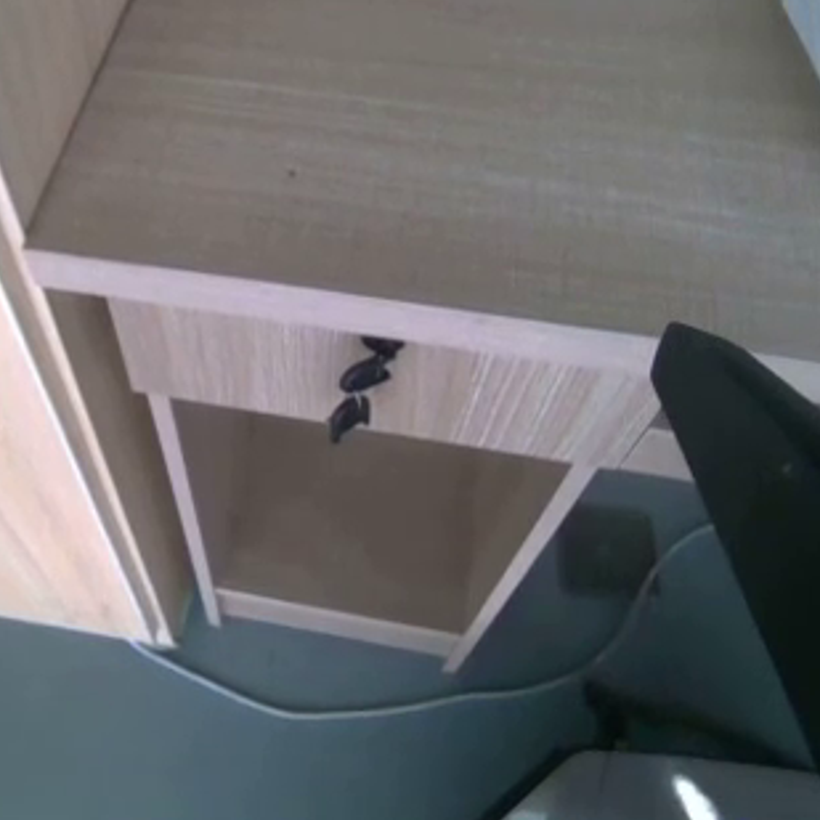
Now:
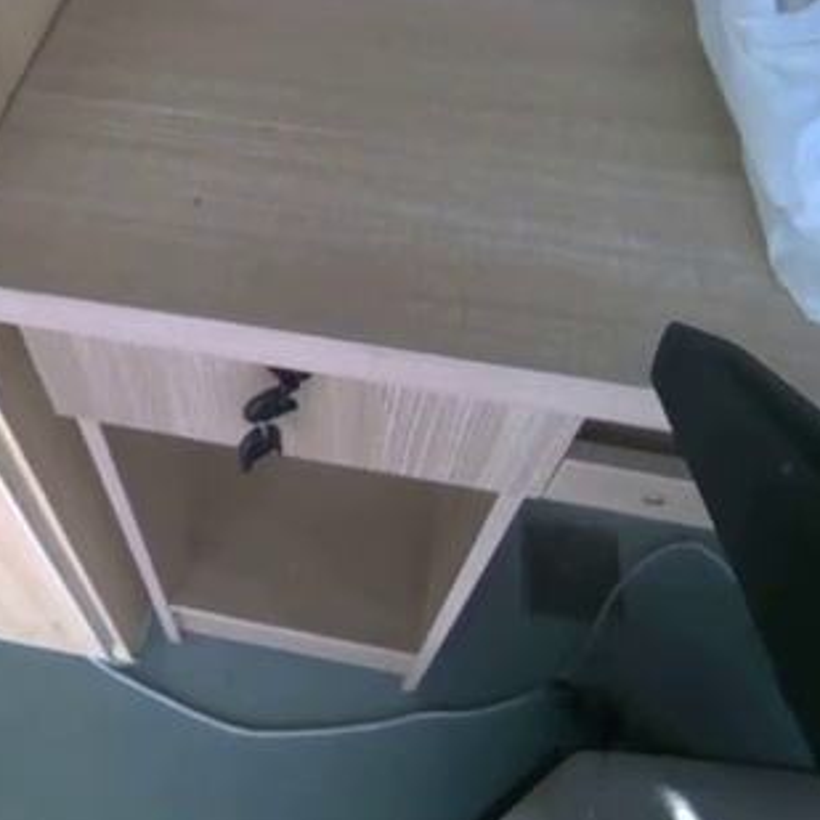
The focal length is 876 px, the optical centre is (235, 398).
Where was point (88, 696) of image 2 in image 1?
[127, 680]
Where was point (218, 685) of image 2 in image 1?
[260, 669]
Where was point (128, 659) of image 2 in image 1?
[170, 643]
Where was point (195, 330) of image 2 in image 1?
[296, 300]
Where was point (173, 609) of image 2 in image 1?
[218, 592]
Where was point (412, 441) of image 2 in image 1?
[495, 413]
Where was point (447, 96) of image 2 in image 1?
[529, 70]
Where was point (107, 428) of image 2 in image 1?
[177, 405]
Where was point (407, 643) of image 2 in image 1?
[452, 624]
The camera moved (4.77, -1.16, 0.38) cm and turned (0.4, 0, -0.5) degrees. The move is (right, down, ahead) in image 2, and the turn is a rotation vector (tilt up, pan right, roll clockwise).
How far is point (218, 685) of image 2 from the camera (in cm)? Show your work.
In image 1: (260, 669)
Lens distortion: small
Without the rotation = (260, 669) rotated by (-0.4, 0, 0.5) degrees = (258, 676)
Shift in x = 258 - 218 = 40 px
Pixels from centre = 258 - 235 = 23 px
Depth = (focal length * move right - pixels from centre * move ahead) / shift = (876 * 4.77 - 23 * 0.38) / 40 = (4178.52 - 8.74) / 40 = 4169.78 / 40 = 104.2 cm
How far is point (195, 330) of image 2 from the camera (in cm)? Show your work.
In image 1: (296, 300)
Lens distortion: small
Without the rotation = (296, 300) rotated by (-0.4, 0, 0.5) degrees = (297, 307)
Shift in x = 297 - 195 = 102 px
Pixels from centre = 297 - 235 = 62 px
Depth = (focal length * move right - pixels from centre * move ahead) / shift = (876 * 4.77 - 62 * 0.38) / 102 = (4178.52 - 23.56) / 102 = 4154.96 / 102 = 40.7 cm
